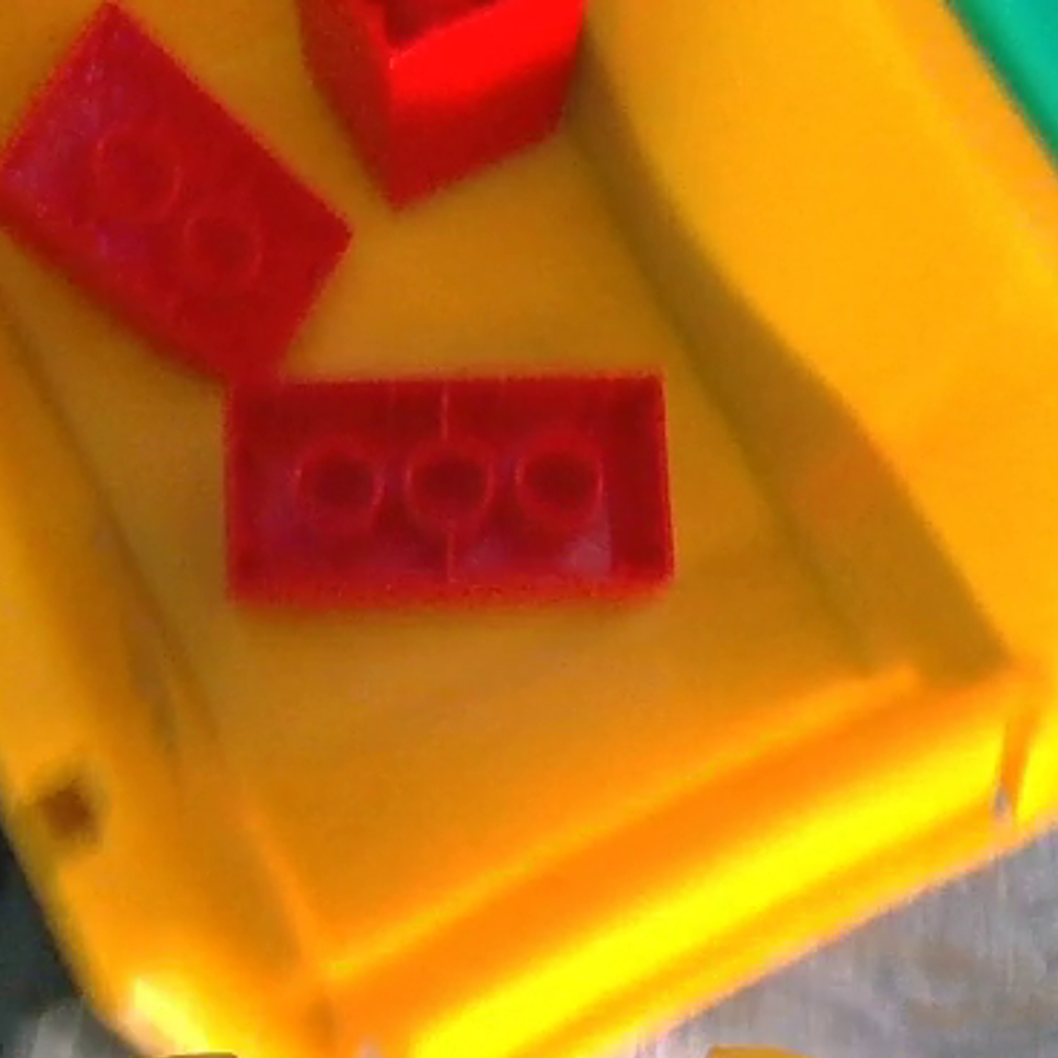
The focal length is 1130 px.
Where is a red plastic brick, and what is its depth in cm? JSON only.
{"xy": [124, 179], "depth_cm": 16.4}
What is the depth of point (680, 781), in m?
0.180
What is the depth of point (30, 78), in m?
0.177
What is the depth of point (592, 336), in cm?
18.8
